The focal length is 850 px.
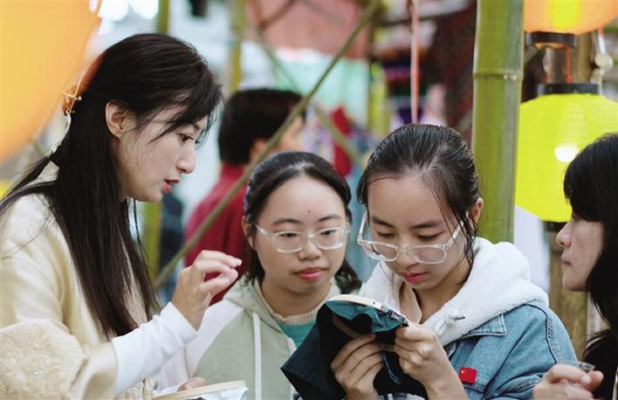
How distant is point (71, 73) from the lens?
263cm

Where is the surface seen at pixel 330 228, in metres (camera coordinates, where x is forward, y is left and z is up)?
(2.67, -0.07, -0.09)

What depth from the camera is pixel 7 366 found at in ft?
5.92

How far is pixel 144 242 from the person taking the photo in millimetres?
4082

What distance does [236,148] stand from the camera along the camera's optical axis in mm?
4320

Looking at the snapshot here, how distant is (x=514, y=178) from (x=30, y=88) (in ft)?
5.49

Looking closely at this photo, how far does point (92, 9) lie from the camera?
294 centimetres

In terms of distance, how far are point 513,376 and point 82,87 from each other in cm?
127

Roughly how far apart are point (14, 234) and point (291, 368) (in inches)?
27.6

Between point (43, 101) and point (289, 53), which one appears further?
point (289, 53)

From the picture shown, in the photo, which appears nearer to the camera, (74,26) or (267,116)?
(74,26)

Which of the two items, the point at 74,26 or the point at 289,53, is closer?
the point at 74,26

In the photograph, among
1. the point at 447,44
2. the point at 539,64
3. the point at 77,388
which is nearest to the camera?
the point at 77,388

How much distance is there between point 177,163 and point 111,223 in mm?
220

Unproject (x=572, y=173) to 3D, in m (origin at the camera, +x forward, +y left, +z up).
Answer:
(2.01, -0.62, 0.06)

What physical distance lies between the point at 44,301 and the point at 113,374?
223mm

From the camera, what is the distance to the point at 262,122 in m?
4.28

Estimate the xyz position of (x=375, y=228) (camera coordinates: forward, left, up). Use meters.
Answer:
(2.05, -0.16, -0.07)

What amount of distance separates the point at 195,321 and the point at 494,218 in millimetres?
972

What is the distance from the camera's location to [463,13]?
566 centimetres

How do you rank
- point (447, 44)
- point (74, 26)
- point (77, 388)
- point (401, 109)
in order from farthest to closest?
point (401, 109)
point (447, 44)
point (74, 26)
point (77, 388)

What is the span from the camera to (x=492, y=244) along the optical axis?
2.14 m

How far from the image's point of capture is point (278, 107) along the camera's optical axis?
432cm
